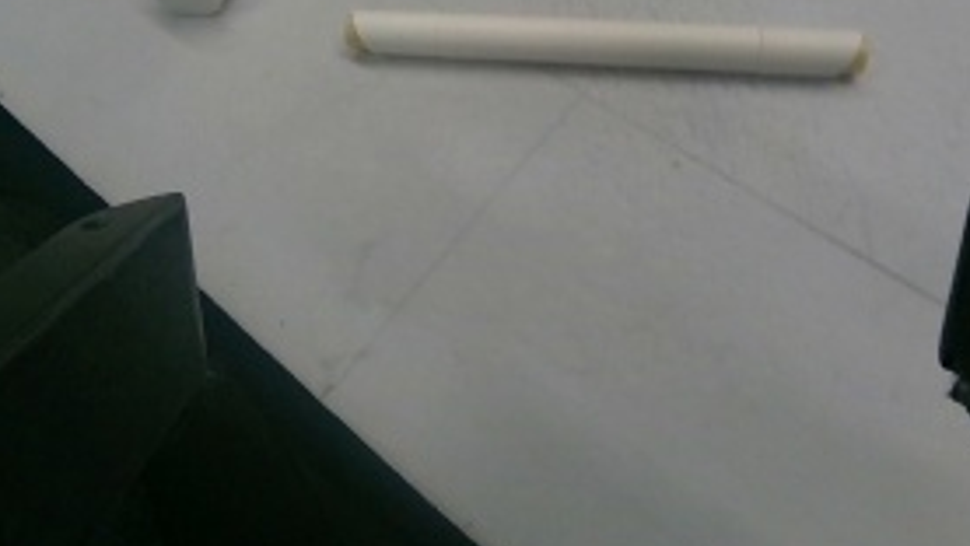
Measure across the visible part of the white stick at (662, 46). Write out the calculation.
Actual size ≈ 14.5 cm
Opposite edges: (348, 33), (865, 55)
Size in pixels = √((865 - 348)² + (55 - 33)²) = 517 px
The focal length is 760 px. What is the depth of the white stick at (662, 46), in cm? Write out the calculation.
Distance from the camera = focal length · actual size / size in pixels = 760 · 14.5 / 517 = 21.3 cm
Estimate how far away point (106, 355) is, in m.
0.071
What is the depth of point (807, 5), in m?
0.223
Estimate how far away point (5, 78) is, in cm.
24.9
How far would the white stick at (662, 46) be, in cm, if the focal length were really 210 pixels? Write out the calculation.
Distance from the camera = focal length · actual size / size in pixels = 210 · 14.5 / 517 = 5.9 cm
